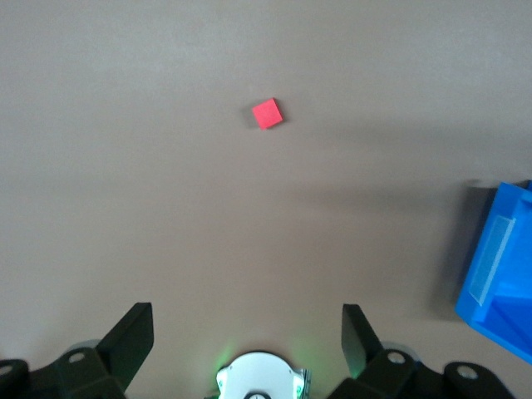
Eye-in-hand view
Q: My camera shows the red cube located at 267,112; should I move up or down in this frame to point straight at it?
A: Up
